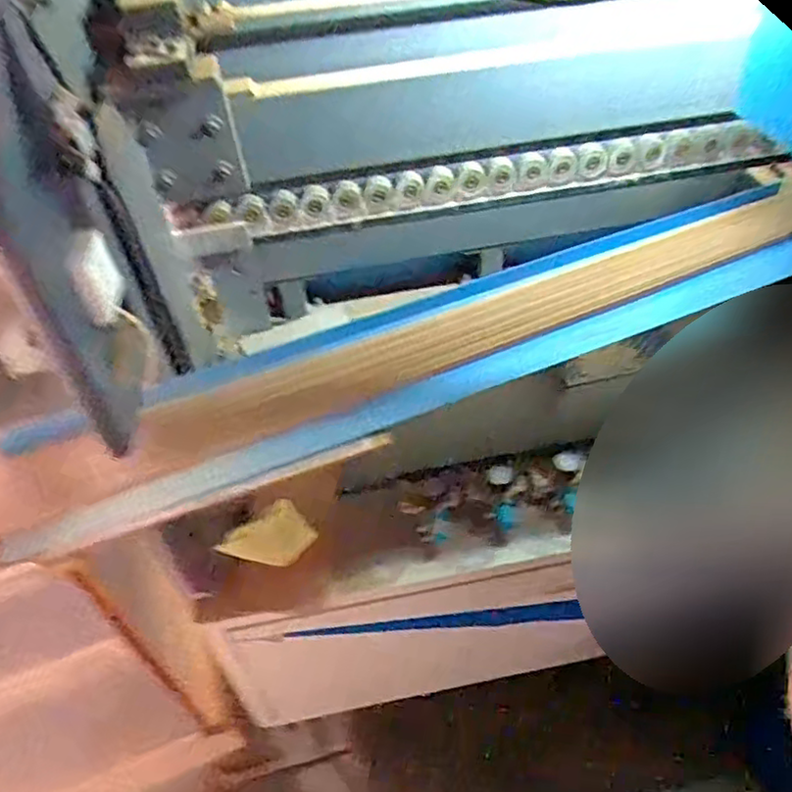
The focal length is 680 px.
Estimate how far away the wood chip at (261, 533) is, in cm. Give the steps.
Edge pixels: (215, 551), (291, 500)
Actual span: about 14.3 cm
Apparent span = sqrt((291 - 215)^2 + (551 - 500)^2) = 92 px
Depth = focal length * actual span / apparent span = 680 * 14.3 / 92 = 105.7 cm
